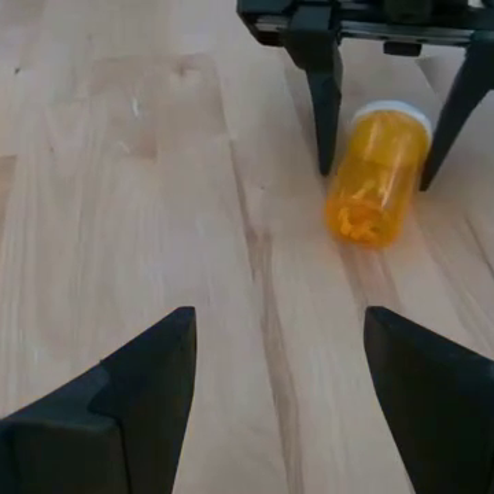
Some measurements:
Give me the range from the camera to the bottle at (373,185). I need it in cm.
21.5 cm
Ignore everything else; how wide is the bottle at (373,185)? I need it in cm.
3.9 cm
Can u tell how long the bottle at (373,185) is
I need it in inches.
3.0 in
